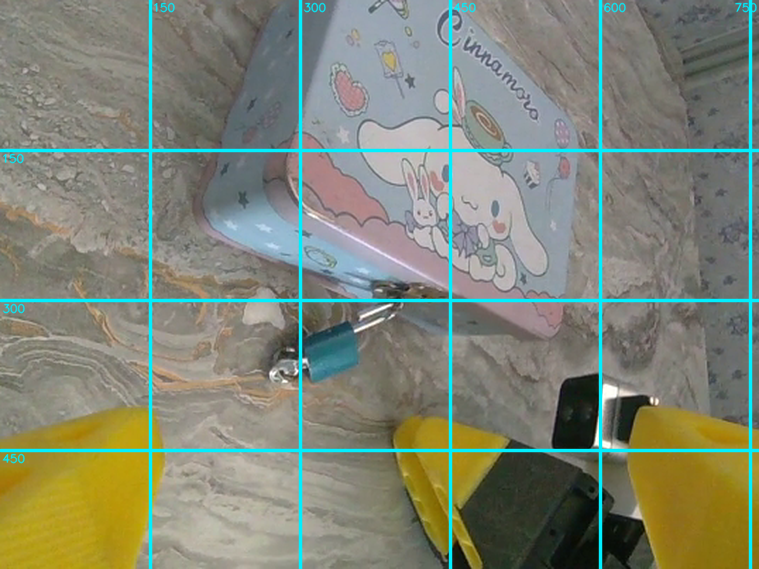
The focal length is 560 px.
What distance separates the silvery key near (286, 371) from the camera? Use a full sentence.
Measured from the camera, the silvery key near (286, 371) is 249 millimeters away.
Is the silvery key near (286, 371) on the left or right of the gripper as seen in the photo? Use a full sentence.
Compared with the jaws, the silvery key near (286, 371) is off to the left.
